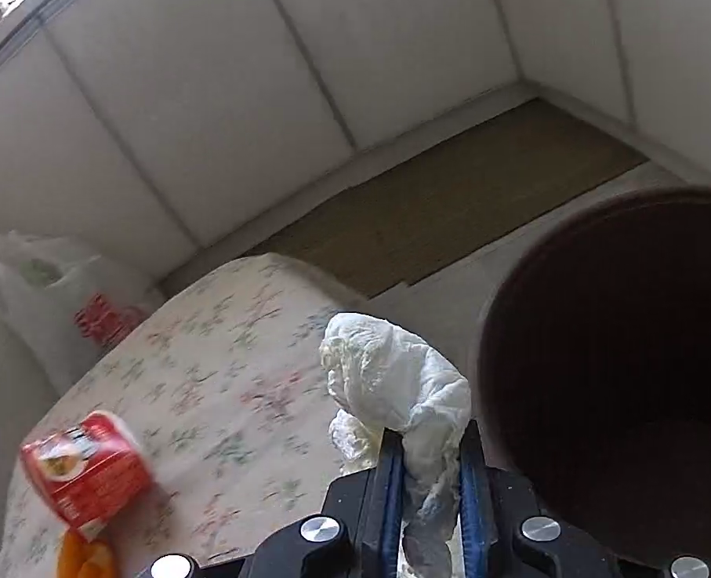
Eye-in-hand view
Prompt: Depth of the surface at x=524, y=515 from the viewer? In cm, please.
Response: 7.8 cm

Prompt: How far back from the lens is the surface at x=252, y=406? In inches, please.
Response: 14.1 in

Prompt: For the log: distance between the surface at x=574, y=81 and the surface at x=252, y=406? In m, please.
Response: 0.774 m

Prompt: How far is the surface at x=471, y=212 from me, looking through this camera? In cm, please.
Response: 82.7 cm

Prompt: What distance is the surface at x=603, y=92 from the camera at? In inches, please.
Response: 26.9 in

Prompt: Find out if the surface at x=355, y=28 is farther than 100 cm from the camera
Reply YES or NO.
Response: NO

